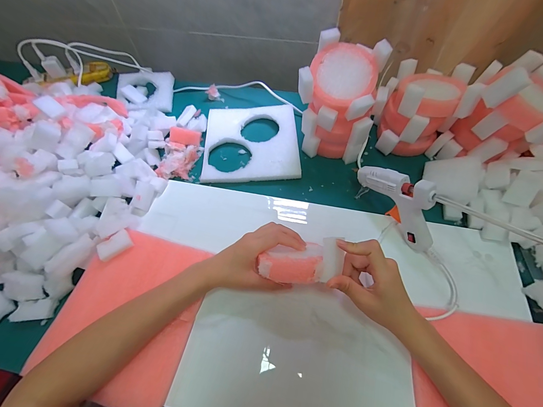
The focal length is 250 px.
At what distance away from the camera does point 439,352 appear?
0.833 ft

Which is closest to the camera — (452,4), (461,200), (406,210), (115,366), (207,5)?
(115,366)

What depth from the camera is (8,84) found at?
0.468m

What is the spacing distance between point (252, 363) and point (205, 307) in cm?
9.2

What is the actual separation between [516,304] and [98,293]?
0.553 m

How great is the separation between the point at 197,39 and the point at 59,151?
1.488 ft

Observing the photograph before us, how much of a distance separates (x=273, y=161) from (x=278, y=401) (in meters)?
0.345

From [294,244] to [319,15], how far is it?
0.568m

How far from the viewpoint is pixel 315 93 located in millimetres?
372

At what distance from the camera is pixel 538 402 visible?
0.889 feet

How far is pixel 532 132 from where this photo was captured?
0.326m

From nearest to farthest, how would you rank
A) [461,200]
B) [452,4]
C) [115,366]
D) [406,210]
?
[115,366], [406,210], [461,200], [452,4]

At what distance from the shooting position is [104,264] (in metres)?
0.351

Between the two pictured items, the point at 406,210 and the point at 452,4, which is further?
the point at 452,4

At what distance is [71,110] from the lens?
45.4 centimetres

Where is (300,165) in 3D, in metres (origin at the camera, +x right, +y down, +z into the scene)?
(0.053, -0.068, 0.450)

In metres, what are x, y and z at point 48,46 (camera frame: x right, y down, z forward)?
(-0.473, -0.331, 0.532)

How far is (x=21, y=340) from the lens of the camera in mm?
331

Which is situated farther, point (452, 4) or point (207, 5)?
point (207, 5)

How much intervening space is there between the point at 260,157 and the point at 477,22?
0.433 metres

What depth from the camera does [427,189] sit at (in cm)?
30.2

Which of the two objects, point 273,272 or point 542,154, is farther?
point 542,154

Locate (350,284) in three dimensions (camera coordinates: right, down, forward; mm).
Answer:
(84, 87, 268)
